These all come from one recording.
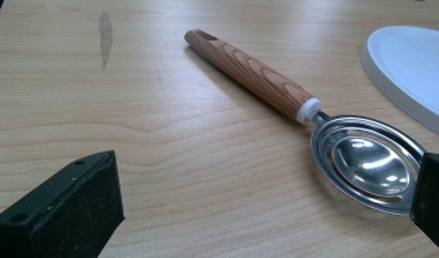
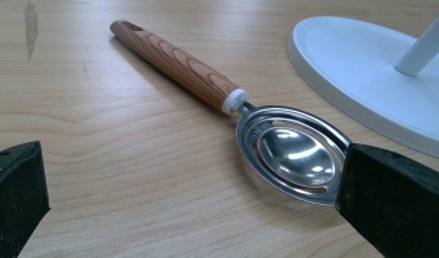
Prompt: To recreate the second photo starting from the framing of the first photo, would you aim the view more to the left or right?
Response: right

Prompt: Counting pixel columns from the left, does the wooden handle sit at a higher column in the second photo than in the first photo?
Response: no

